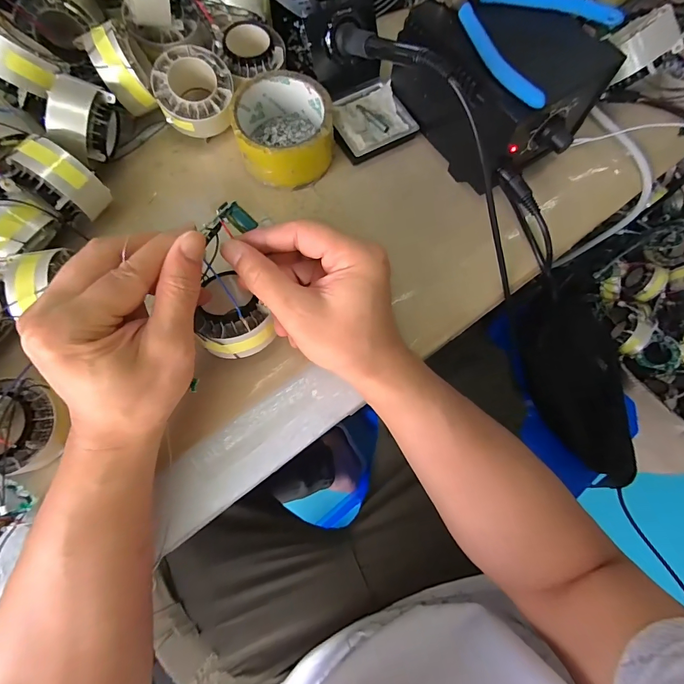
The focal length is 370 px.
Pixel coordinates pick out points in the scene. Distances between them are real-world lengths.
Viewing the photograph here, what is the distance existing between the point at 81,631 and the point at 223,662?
0.812ft

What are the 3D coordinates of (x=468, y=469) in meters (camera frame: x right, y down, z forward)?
(0.090, 0.090, 0.271)

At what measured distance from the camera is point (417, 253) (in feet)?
1.07

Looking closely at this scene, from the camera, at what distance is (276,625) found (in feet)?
1.33

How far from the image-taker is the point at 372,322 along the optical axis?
9.11 inches

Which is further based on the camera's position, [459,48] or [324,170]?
[324,170]

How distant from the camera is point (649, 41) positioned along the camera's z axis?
11.99 inches

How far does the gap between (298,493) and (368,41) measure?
0.70 metres

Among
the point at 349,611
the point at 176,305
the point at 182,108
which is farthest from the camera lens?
the point at 349,611

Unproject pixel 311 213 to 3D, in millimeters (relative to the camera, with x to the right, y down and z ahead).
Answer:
(-28, -118, 340)

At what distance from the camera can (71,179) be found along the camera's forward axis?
284 millimetres

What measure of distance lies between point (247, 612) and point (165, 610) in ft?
0.30

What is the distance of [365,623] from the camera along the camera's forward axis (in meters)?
0.38

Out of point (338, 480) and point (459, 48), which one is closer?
point (459, 48)

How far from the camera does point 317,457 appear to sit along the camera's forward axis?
0.78 metres

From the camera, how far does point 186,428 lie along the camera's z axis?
292 millimetres

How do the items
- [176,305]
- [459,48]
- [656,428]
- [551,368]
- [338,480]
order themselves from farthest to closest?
[338,480] > [656,428] > [551,368] > [459,48] > [176,305]

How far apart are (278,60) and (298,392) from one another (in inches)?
12.13

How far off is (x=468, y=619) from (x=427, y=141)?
17.05 inches

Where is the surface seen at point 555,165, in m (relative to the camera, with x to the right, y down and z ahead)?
(0.207, -0.172, 0.354)

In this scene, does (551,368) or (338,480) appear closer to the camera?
(551,368)

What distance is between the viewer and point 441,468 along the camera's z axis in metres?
0.28

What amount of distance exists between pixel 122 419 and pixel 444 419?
197 mm
